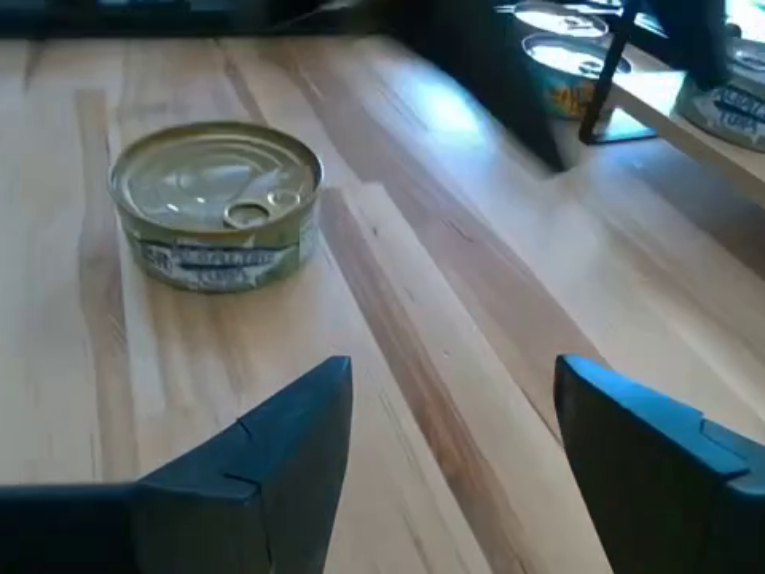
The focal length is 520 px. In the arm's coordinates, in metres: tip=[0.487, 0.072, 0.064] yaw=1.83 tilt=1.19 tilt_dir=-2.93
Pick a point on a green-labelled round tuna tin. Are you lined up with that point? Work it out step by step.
Green-labelled round tuna tin: pixel (215, 180)
Going straight down, the gripper lands at: (421, 520)
Gap right in the image ≈ -0.091 m
Gap up in the image ≈ 0.125 m
Image right, in the arm's axes = (cos(yaw), sin(yaw)) = (cos(1.83), sin(1.83)) = (-0.256, 0.967)
Image up, in the arm's axes = (-sin(yaw), cos(yaw)) = (-0.967, -0.256)
Move = gap right × image right + gap up × image up = -0.091 × (-0.256, 0.967) + 0.125 × (-0.967, -0.256) = (-0.098, -0.120) m
New position = tip + move = (0.487, 0.072) + (-0.098, -0.120) = (0.389, -0.048) m
Distance to move = √((-0.098)² + (-0.120)²) = 0.155 m
Lined up (within 0.02 m)? 0.155 ≥ 0.02, so no
